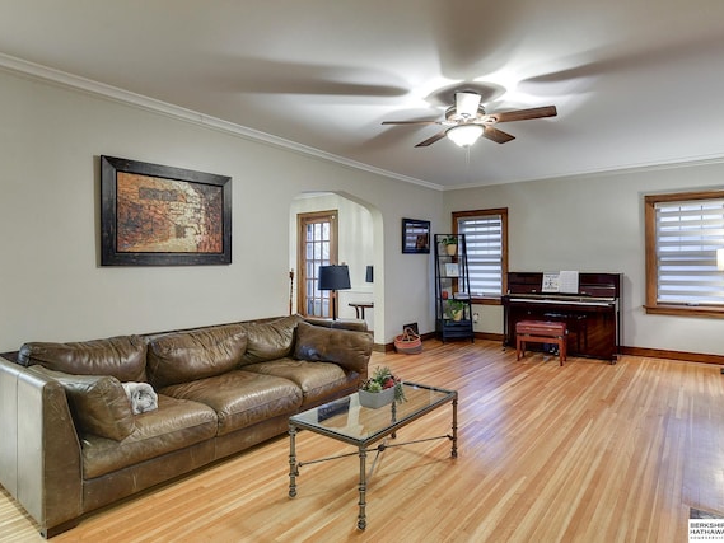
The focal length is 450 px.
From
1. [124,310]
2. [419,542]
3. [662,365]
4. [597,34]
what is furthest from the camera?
[662,365]

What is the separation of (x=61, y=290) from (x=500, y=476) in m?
3.11

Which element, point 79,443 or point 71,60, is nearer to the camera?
point 79,443

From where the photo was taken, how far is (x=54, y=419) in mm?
2161

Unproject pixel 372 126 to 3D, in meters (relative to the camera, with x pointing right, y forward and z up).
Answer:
(0.10, 4.22, 1.35)

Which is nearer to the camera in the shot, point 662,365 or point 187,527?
point 187,527

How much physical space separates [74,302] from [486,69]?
3.21 meters

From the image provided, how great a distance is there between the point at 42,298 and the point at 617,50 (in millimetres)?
3944

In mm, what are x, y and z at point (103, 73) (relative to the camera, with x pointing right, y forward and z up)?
(-1715, 3064, 1320)

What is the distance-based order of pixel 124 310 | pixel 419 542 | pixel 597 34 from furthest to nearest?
pixel 124 310 > pixel 597 34 > pixel 419 542

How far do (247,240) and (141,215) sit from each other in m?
1.03

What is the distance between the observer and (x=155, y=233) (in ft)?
11.8

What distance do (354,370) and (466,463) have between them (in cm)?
129

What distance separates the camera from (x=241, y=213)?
4.28m

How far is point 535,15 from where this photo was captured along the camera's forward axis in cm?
231

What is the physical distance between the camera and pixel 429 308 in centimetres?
732

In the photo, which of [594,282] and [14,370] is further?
[594,282]

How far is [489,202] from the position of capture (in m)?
7.14

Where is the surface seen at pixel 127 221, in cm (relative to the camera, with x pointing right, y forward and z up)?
(-175, 344, 37)

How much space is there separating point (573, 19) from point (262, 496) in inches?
120

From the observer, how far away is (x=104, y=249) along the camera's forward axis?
3.32 meters

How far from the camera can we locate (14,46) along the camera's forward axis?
2.70 meters

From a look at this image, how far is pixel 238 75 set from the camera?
3095 millimetres
